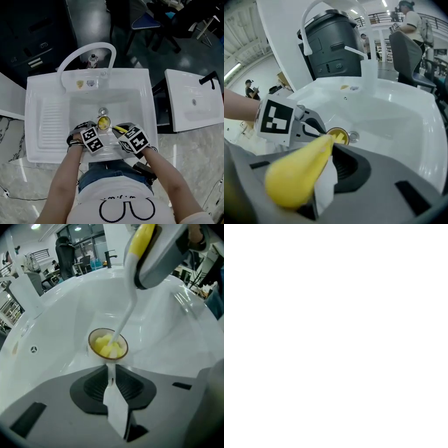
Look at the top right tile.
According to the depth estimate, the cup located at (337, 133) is 0.210 m from the camera.
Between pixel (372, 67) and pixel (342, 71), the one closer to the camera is pixel (372, 67).
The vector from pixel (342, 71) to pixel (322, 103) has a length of 0.397 m.
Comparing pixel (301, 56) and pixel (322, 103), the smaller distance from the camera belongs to pixel (322, 103).
